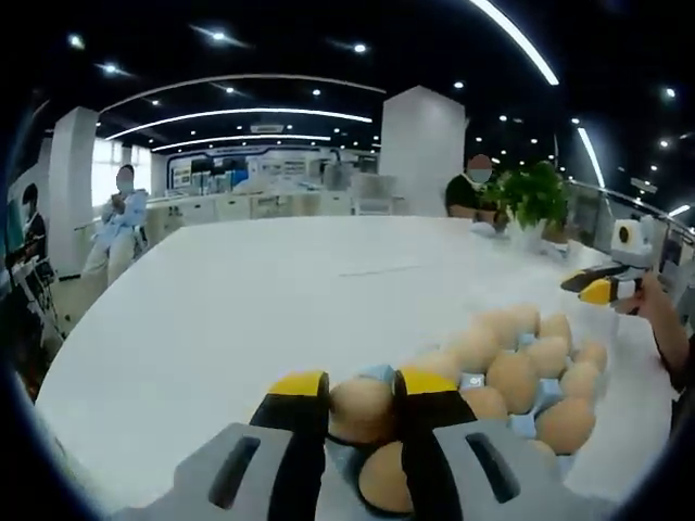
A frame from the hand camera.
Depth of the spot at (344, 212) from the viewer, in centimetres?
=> 271.4 cm
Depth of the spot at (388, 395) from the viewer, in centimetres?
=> 9.7 cm
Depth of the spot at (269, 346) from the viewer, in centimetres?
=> 20.7 cm
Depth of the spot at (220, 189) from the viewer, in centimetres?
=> 446.5 cm
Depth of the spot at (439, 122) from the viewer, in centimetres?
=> 293.6 cm
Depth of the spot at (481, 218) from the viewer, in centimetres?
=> 88.5 cm
